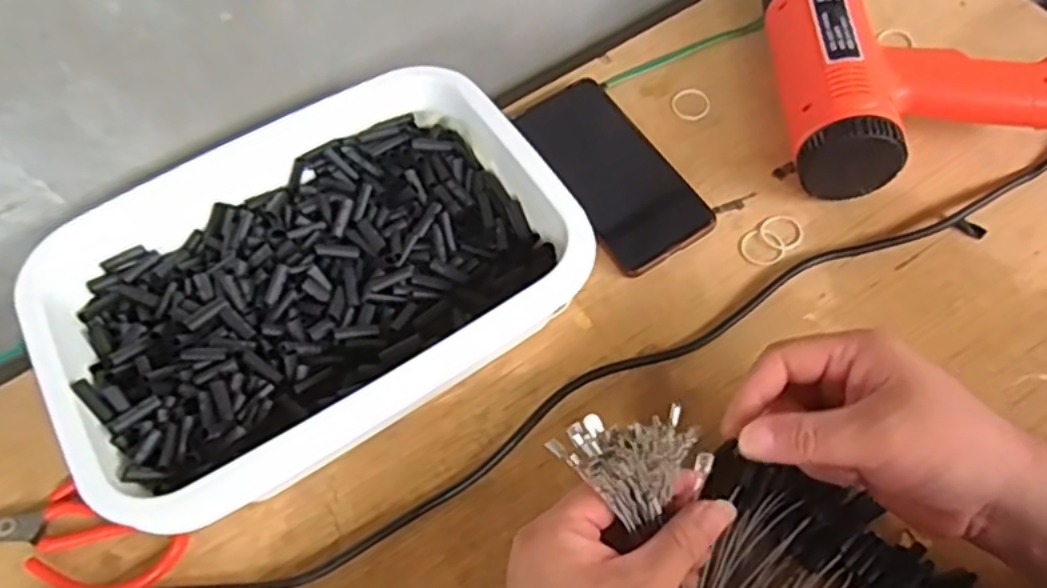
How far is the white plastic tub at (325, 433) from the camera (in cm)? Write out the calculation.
Endpoints: (48, 419), (551, 168)
Actual size ≈ 35.1 cm
Size in the image = √((551 - 48)² + (419 - 168)²) = 562 px
Focal length ≈ 760 px
Depth = focal length · actual size / size in the image = 760 · 35.1 / 562 = 47.5 cm
